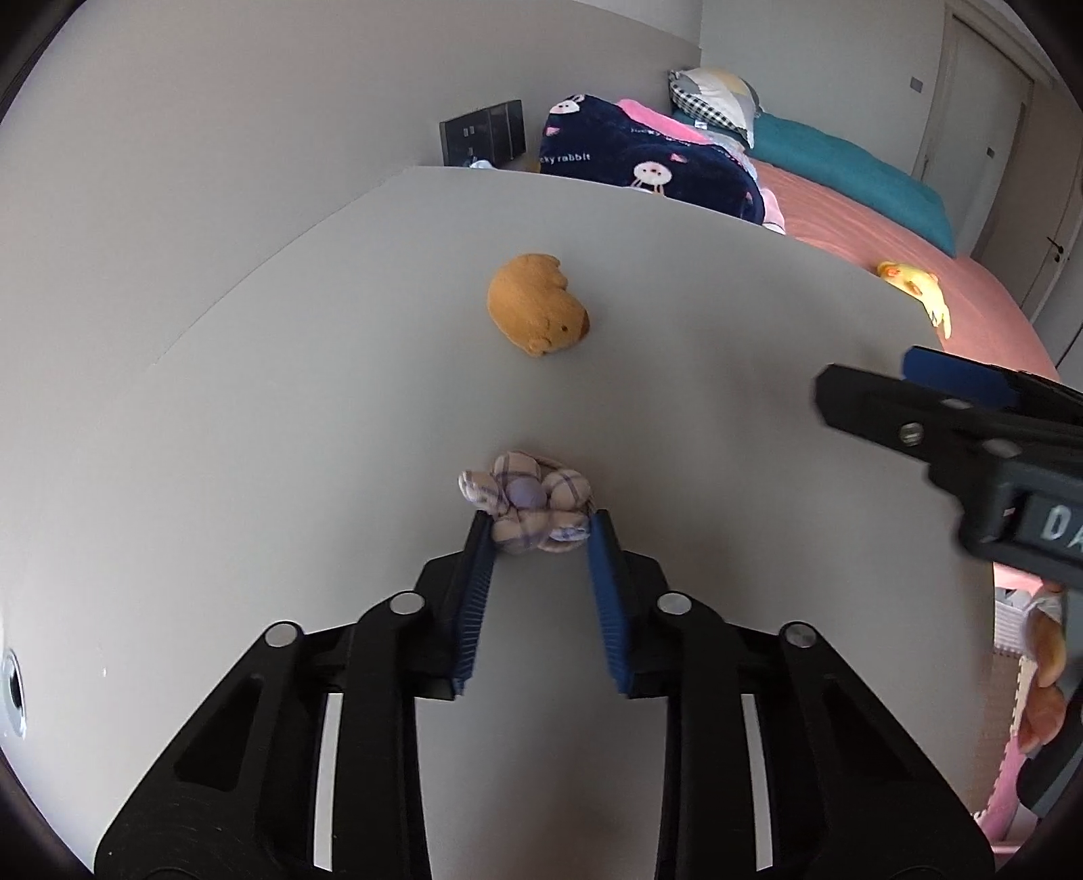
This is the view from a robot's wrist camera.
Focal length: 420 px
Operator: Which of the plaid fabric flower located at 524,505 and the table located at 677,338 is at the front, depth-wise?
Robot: the plaid fabric flower
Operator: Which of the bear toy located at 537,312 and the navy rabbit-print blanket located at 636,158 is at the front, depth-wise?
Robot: the bear toy
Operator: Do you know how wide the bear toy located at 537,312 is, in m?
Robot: 0.033 m
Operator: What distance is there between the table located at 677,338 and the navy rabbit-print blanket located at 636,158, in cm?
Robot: 37.8 cm
